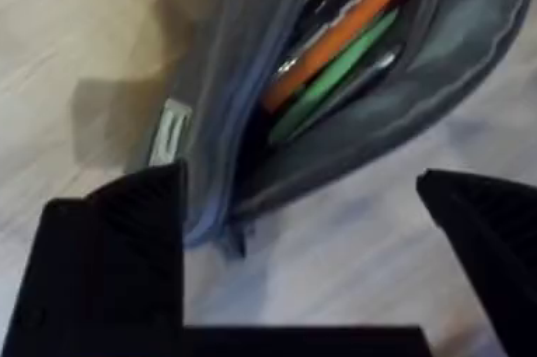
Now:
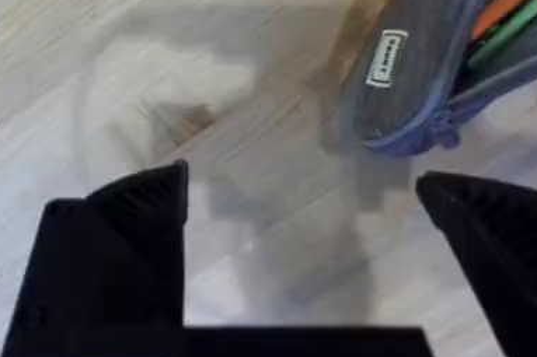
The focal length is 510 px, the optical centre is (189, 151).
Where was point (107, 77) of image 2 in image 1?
out of view
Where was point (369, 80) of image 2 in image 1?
[154, 156]
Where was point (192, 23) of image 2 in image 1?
out of view
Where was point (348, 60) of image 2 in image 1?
[135, 122]
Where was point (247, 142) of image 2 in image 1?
[17, 223]
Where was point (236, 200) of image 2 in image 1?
[11, 291]
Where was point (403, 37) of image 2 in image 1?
[186, 113]
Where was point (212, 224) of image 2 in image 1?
out of view
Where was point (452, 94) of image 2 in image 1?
[231, 208]
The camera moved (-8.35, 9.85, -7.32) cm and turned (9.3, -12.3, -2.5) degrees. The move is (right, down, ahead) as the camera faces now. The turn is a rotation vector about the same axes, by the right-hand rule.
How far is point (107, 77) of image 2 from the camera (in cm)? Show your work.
Same point in image 1: out of view, so can't triangulate
Depth ≈ 38.7 cm
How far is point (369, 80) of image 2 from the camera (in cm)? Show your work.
Same point in image 1: (154, 156)
Lens distortion: small
Without the rotation = (154, 156) rotated by (-9.3, 12.3, 2.5) degrees = (263, 241)
Parallax in y = 241 − 80 = 161 px
Pixels from centre = 241 − 151 = 90 px
Depth = (focal length × move down − pixels from centre × move ahead) / parallax = (510 × 9.85 − 90 × (-7.32)) / 161 = (5023.5 − (-658.8)) / 161 = 5682.3 / 161 = 35.3 cm
